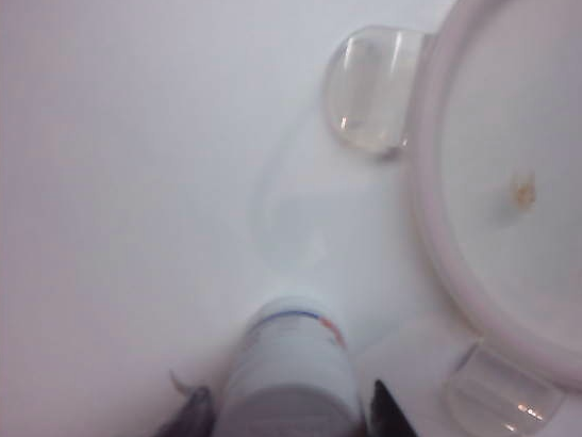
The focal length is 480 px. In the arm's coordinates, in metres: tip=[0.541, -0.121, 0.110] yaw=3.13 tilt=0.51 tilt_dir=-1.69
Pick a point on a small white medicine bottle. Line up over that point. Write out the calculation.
Small white medicine bottle: at (295, 381)
Spot straight below the gripper: (292, 403)
Error right in the image: about 0.001 m
Error up in the image: about 0.004 m
Image right, in the arm's axes = (cos(yaw), sin(yaw)) = (cos(3.13), sin(3.13)) = (-1.000, 0.012)
Image up, in the arm's axes = (-sin(yaw), cos(yaw)) = (-0.012, -1.000)
Move = error right * image right + error up * image up = 0.001 * (-1.000, 0.012) + 0.004 * (-0.012, -1.000) = (-0.001, -0.004) m
New position = tip + move = (0.541, -0.121) + (-0.001, -0.004) = (0.540, -0.125) m
Length of the move = sqrt((-0.001)^2 + (-0.004)^2) = 0.004 m
Lined up already (within 0.02 m)? 0.004 < 0.02, so yes
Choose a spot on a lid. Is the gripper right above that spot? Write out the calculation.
Lid: at (545, 166)
Spot straight below the gripper: (292, 403)
Error right in the image: about 0.077 m
Error up in the image: about 0.054 m
Image right, in the arm's axes = (cos(yaw), sin(yaw)) = (cos(3.13), sin(3.13)) = (-1.000, 0.012)
Image up, in the arm's axes = (-sin(yaw), cos(yaw)) = (-0.012, -1.000)
Move = error right * image right + error up * image up = 0.077 * (-1.000, 0.012) + 0.054 * (-0.012, -1.000) = (-0.078, -0.053) m
New position = tip + move = (0.541, -0.121) + (-0.078, -0.053) = (0.463, -0.174) m
Length of the move = sqrt((-0.078)^2 + (-0.053)^2) = 0.094 m
Lined up (within 0.02 m)? 0.094 >= 0.02, so no
